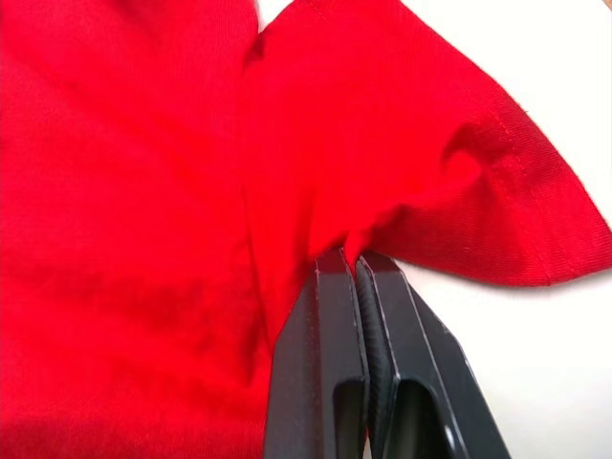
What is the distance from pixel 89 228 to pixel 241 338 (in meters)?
0.050

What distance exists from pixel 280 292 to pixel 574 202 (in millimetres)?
76

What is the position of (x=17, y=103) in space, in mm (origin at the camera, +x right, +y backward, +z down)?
(-90, -117, -39)

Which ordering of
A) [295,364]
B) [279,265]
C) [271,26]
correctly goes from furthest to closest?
[271,26]
[279,265]
[295,364]

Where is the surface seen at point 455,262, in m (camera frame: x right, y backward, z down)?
(0.039, -0.096, 0.009)

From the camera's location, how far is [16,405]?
78mm

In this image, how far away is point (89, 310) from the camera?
0.297 ft

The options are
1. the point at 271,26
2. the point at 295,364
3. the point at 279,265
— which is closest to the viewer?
the point at 295,364

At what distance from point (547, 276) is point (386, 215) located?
0.141 ft

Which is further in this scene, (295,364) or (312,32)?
(312,32)

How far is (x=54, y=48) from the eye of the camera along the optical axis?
0.411 ft

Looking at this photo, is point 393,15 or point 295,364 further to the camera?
point 393,15

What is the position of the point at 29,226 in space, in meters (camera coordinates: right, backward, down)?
(-0.074, -0.100, -0.001)

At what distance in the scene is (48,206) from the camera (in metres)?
0.102

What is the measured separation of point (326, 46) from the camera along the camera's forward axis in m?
0.117

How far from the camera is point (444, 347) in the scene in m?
0.063

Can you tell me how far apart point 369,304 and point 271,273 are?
0.028 m

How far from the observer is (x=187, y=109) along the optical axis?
11.3cm

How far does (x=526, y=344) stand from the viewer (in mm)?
98

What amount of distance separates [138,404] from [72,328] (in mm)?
26

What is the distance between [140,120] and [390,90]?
7.5 cm

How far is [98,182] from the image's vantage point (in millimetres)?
104

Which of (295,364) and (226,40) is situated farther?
(226,40)
